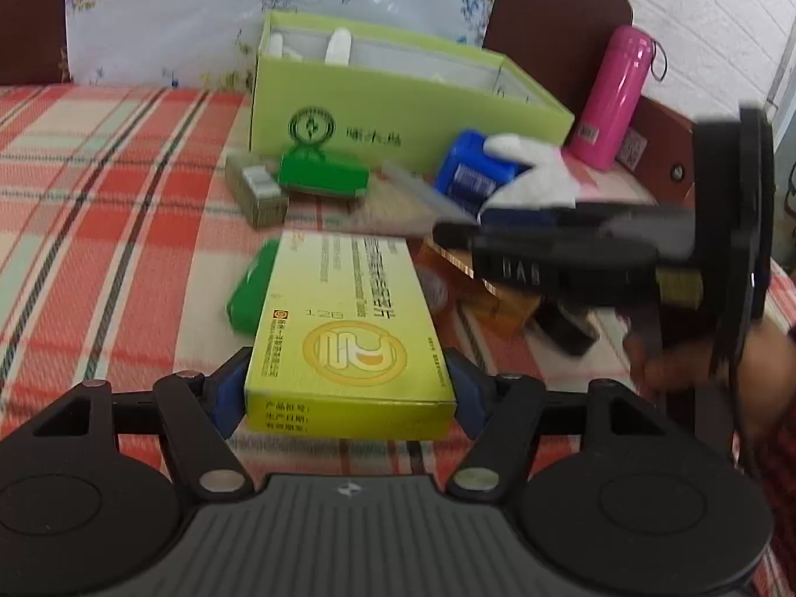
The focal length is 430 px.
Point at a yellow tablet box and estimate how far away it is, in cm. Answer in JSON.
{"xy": [346, 359], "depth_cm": 13.1}
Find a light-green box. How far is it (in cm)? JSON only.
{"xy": [407, 91], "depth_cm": 31.0}
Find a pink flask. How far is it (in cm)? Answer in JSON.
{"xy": [603, 120], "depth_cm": 45.4}
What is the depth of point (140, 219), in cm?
25.9
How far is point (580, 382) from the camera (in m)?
0.23
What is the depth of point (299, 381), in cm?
12.3
